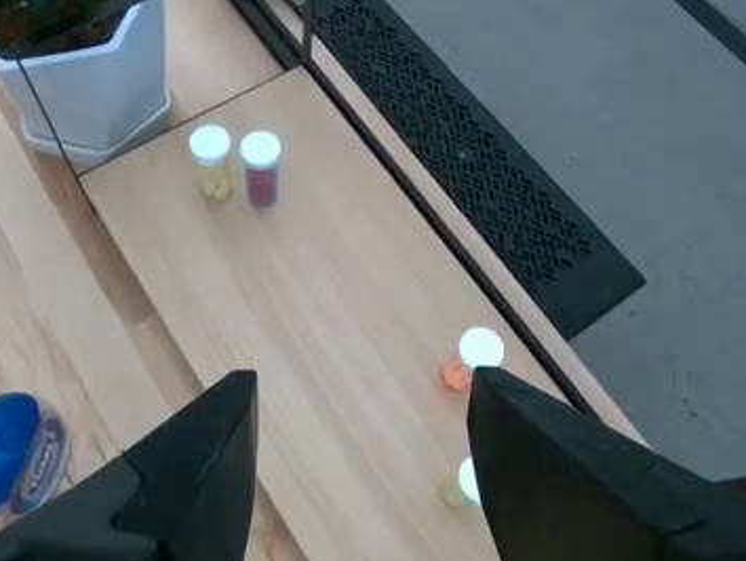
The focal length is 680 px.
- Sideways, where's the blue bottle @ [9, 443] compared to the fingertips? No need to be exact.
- 175 millimeters to the left.
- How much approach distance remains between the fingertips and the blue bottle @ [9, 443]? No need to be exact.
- About 234 millimeters.
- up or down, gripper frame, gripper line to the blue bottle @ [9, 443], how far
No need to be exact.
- 166 millimeters down.
